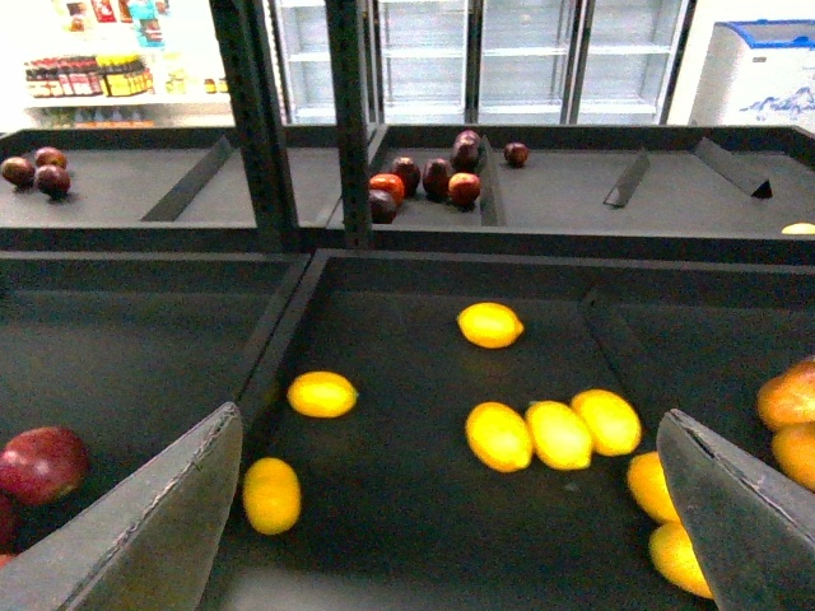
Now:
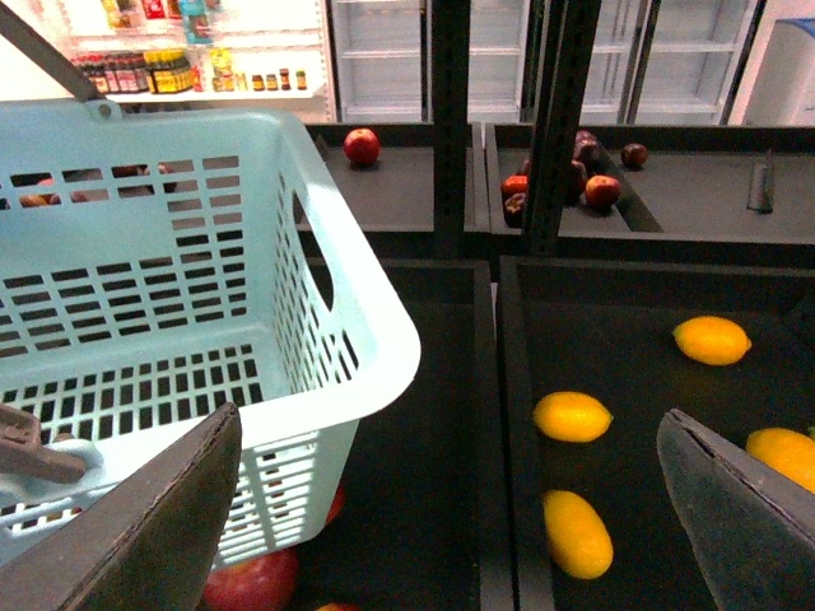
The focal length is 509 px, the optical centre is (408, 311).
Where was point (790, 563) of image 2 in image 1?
on the gripper
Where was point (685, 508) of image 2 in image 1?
on the gripper
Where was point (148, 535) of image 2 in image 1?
on the gripper
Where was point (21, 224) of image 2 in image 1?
out of view
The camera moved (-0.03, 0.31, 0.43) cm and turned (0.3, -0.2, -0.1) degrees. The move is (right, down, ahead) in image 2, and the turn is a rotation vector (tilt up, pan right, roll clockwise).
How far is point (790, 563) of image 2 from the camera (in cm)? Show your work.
Match in image 1: it moves with the camera, so can't triangulate
Depth by eye ≈ 7.0 cm
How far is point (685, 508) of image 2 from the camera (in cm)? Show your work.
Match in image 1: it moves with the camera, so can't triangulate
Depth by eye ≈ 9.0 cm
